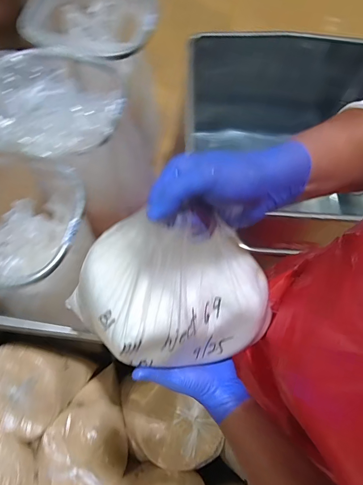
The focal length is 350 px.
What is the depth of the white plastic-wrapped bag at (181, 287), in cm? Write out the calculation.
Edge pixels: (67, 301), (269, 301)
Real span ~ 23.7 cm
Span in pixels = 269 - 67 = 202 px
Depth = focal length * real span / span in pixels = 350 * 23.7 / 202 = 41.1 cm
